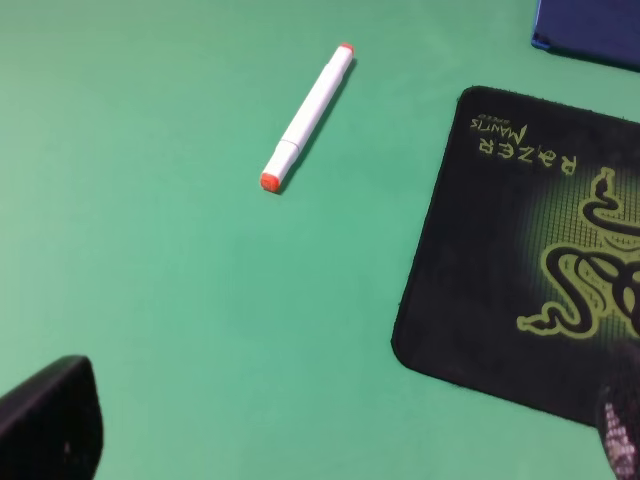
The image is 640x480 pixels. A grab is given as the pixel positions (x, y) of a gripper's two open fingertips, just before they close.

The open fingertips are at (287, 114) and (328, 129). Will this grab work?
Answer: Yes

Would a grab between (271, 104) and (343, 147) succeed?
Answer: Yes

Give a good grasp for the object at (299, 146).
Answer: [[289, 107], [334, 122]]

